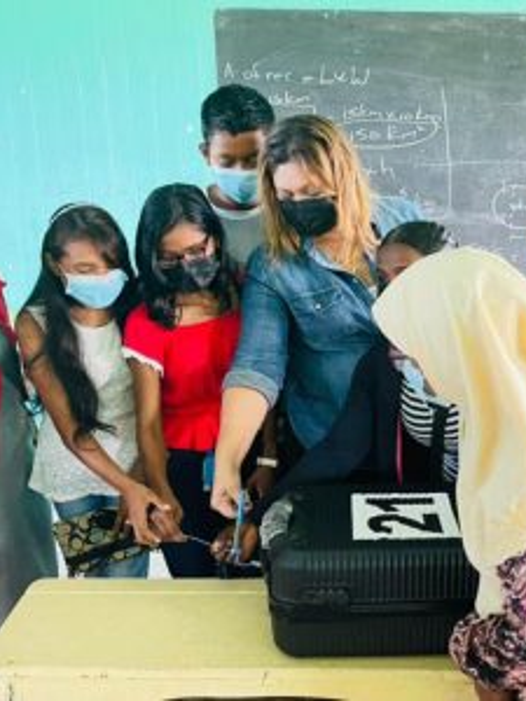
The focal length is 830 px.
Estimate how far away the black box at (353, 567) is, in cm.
114.3
